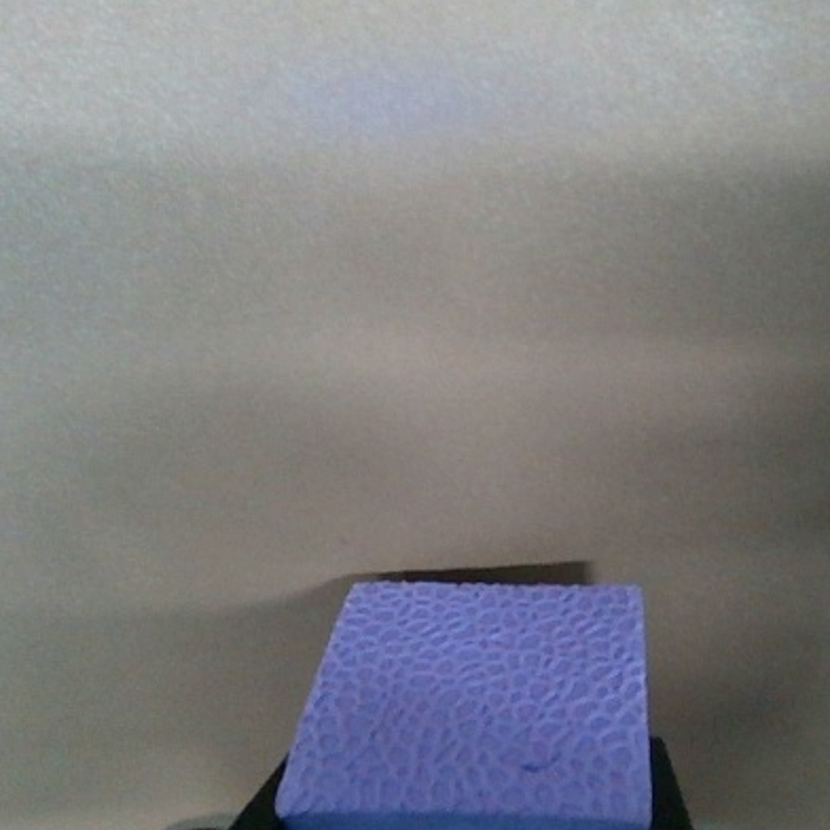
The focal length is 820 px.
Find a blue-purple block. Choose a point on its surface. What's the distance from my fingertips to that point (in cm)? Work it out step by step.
Where the fingertips would meet: at (480, 800), depth ≈ 16.4 cm
Blue-purple block: at (466, 797), depth ≈ 12.2 cm
Ahead = object depth - fingertip depth = 12.2 - 16.4 = -4.2 cm
Right of the fingertips ≈ 0.1 cm
Down from the fingertips ≈ -1.6 cm
Straight-line distance = sqrt(ahead^2 + right^2 + down^2) = sqrt((-4.2)^2 + 0.1^2 + (-1.6)^2) = 4.5 cm
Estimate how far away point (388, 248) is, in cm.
14.8
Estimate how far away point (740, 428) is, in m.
0.171
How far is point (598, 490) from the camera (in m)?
0.172
